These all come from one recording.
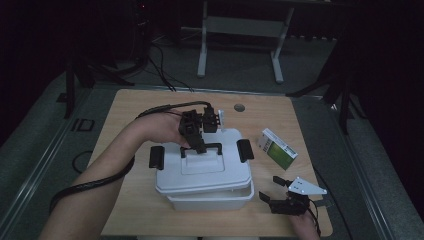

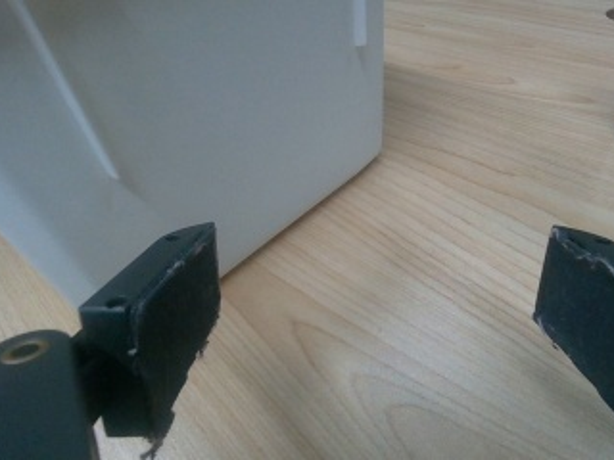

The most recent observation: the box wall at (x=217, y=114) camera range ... 13.3 cm
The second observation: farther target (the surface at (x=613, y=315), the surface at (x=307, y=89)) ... the surface at (x=307, y=89)
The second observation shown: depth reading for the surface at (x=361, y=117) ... 18.7 cm
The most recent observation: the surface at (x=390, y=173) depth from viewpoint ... 21.2 cm
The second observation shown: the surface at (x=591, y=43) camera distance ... 29.6 cm
